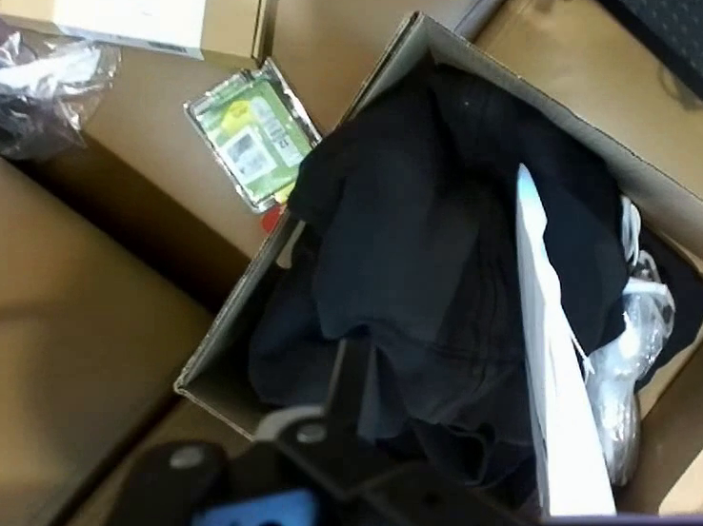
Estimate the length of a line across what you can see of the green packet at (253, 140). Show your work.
True size ≈ 8.6 cm
Edges: (220, 163), (294, 114)
Apparent size = √((294 − 220)² + (163 − 114)²) = 89 px
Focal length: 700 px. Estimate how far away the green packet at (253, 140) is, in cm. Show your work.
Depth = focal length × true size / apparent size = 700 × 8.6 / 89 = 67.6 cm
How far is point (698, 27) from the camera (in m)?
1.19
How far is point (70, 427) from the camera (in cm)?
44.1
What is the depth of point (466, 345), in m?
0.48
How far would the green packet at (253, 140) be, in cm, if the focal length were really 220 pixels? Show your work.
Depth = focal length × true size / apparent size = 220 × 8.6 / 89 = 21.3 cm
